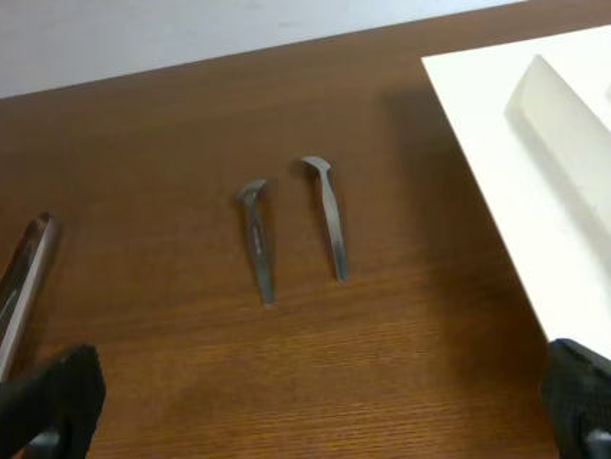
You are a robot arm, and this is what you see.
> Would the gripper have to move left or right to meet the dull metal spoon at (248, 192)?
I'm going with left.
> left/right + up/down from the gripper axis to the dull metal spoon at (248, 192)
It's 6.2 centimeters to the left and 8.6 centimeters down in the gripper's frame.
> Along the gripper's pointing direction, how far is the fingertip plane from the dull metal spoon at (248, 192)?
26.8 centimeters along the approach axis.
